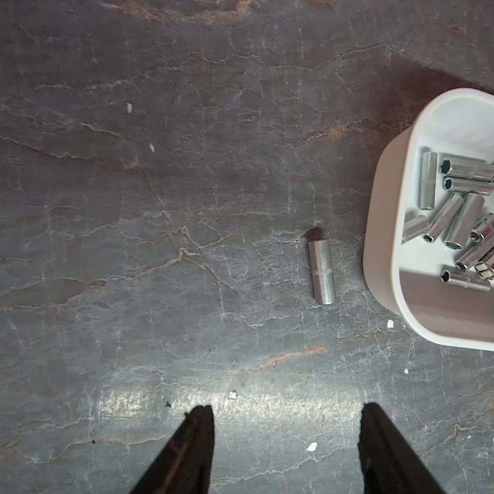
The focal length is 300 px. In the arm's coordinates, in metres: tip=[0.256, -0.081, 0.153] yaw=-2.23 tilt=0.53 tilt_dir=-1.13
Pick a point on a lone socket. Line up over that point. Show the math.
Lone socket: at (319, 273)
Spot straight below the gripper: (238, 317)
Offset right in the image: about 0.062 m
Offset up in the image: about 0.031 m
Image right, in the arm's axes = (cos(yaw), sin(yaw)) = (cos(-2.23), sin(-2.23)) = (-0.612, -0.790)
Image up, in the arm's axes = (-sin(yaw), cos(yaw)) = (0.790, -0.612)
Move = offset right * image right + offset up * image up = 0.062 * (-0.612, -0.790) + 0.031 * (0.790, -0.612) = (-0.013, -0.068) m
New position = tip + move = (0.256, -0.081) + (-0.013, -0.068) = (0.243, -0.149) m
Length of the move = sqrt((-0.013)^2 + (-0.068)^2) = 0.069 m
Lined up before the move (within 0.02 m)? 0.069 >= 0.02, so no
